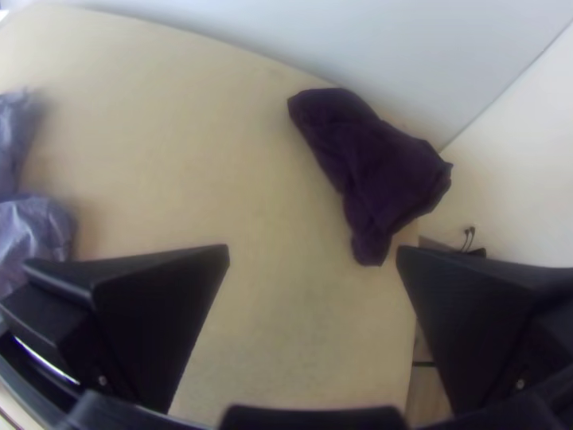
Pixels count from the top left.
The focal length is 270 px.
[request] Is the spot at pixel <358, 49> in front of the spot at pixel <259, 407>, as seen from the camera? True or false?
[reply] false
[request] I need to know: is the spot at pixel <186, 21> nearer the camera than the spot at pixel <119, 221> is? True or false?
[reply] false
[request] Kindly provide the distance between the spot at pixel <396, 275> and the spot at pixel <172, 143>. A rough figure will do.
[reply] Somewhere around 15 inches.
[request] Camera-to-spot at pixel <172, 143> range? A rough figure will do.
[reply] Its depth is about 14 inches.
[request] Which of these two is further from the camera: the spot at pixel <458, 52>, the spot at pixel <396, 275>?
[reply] That would be the spot at pixel <458, 52>.
